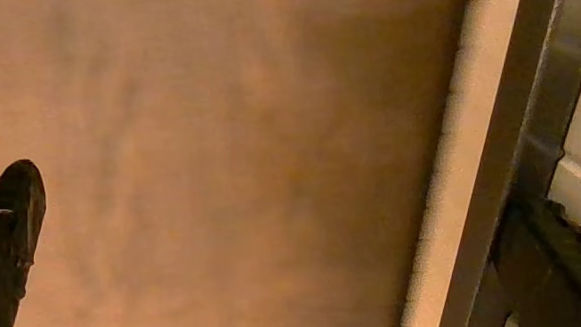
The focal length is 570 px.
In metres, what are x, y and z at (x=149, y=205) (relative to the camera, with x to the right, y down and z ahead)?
(-0.103, 0.030, 0.408)

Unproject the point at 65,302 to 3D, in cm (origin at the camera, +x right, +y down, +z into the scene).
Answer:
(-18.3, 11.2, 43.6)

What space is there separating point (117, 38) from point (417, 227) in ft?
0.84

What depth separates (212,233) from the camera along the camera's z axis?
425 millimetres

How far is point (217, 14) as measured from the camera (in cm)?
35.5

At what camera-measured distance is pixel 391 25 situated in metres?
0.37

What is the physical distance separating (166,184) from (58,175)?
7.7 cm

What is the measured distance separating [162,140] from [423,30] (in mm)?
181

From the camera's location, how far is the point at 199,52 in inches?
14.33

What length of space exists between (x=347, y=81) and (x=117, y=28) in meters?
0.15

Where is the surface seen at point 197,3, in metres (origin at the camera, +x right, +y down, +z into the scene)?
(-0.057, -0.096, 0.351)

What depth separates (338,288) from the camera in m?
0.46

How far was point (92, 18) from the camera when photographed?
0.35 metres

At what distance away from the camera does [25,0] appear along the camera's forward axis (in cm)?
33.5

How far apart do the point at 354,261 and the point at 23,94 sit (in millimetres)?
271

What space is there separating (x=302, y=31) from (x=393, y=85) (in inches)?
2.82

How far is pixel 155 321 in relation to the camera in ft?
1.50

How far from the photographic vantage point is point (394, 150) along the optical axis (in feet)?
1.35
